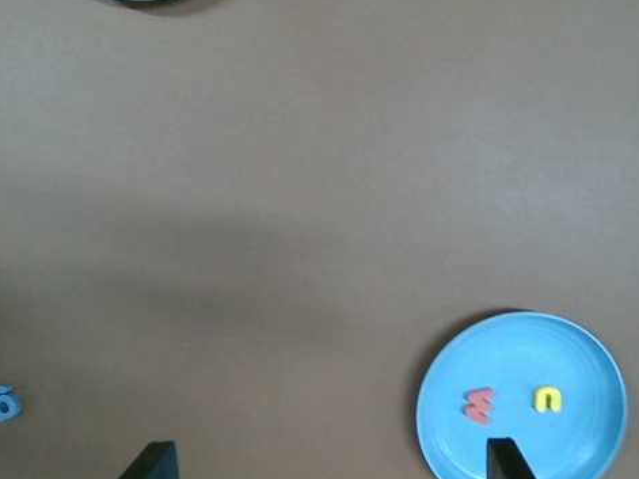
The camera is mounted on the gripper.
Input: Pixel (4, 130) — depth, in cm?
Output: about 50.4cm
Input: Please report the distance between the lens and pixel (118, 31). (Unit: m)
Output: about 0.489m
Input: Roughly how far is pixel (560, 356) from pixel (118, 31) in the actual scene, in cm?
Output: about 50.4cm
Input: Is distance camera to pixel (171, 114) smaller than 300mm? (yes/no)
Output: no
